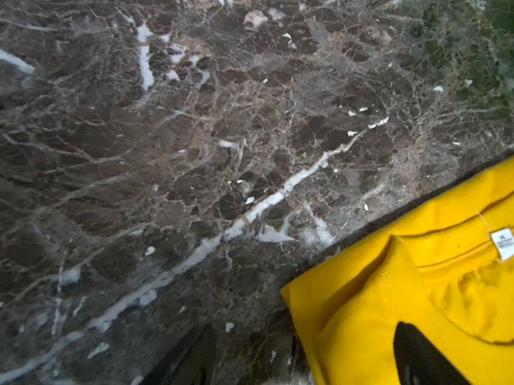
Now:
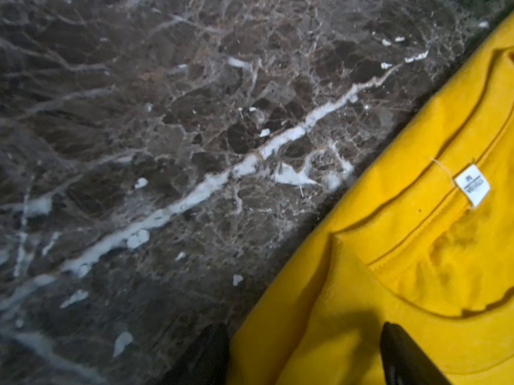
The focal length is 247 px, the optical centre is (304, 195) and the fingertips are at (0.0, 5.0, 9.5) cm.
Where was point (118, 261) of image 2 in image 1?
[132, 317]
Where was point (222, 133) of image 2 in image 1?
[214, 204]
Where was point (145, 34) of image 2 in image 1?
[152, 128]
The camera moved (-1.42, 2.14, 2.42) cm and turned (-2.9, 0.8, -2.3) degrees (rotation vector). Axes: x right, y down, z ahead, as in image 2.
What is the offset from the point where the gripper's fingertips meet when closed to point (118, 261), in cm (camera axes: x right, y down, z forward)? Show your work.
Same point in image 1: (132, 317)
Lens distortion: small, but non-square pixels can throw off triangulation
Depth by eye ≈ 9.4 cm
Right of the camera = (x - centre x) · depth / focal length = (118 - 304) · 9.4 / 247 = -7.1 cm
Down from the camera = (y - centre y) · depth / focal length = (261 - 195) · 9.4 / 247 = 2.5 cm
From the fingertips = (right, down, depth) - fingertips = (-7.1, 2.5, 9.4) - (0.0, 5.0, 9.5) = (-7.1, -2.5, -0.1) cm
Between the fingers? no
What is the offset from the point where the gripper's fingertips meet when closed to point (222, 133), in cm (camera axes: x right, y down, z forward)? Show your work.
Same point in image 1: (214, 204)
Lens distortion: small, but non-square pixels can throw off triangulation
Depth by eye ≈ 10.9 cm
Right of the camera ≈ -3.6 cm
Down from the camera ≈ -2.5 cm
From the fingertips = (right, down, depth) - fingertips = (-3.6, -2.5, 10.9) - (0.0, 5.0, 9.5) = (-3.6, -7.5, 1.4) cm
Between the fingers? no
